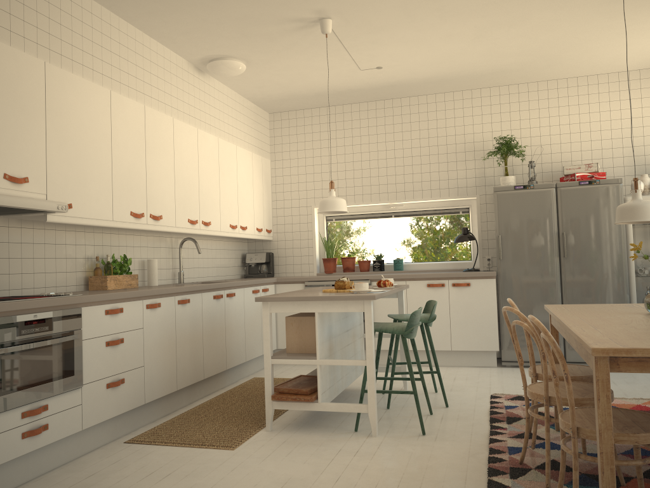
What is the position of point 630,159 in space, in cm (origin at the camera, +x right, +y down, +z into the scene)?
(306, -80, 565)

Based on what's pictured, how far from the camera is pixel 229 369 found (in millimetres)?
5097

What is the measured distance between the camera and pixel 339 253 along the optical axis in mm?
6664

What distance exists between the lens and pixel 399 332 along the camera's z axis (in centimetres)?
353

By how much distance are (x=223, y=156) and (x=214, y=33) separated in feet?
4.56

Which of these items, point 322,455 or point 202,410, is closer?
point 322,455

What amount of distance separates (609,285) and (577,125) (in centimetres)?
171

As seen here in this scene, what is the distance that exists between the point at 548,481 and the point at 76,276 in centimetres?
323

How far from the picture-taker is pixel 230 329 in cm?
502

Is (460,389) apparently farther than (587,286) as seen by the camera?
No

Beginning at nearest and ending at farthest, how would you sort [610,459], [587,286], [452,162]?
[610,459], [587,286], [452,162]

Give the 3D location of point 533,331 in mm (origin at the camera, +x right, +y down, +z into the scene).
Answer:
(945, 414, 2551)

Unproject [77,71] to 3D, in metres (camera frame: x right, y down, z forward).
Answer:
(-1.60, -1.09, 3.63)

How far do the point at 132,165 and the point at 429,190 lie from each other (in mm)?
3300

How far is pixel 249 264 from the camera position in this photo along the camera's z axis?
21.5 feet

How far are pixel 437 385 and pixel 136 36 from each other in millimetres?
3696

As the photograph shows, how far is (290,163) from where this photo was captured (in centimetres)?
669

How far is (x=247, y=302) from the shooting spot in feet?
17.8

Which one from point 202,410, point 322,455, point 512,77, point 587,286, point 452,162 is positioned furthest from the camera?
point 452,162

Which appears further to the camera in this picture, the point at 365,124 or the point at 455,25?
the point at 365,124

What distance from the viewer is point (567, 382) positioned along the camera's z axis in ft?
6.81

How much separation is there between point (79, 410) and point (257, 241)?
3.76 m

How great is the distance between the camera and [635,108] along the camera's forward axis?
5646mm
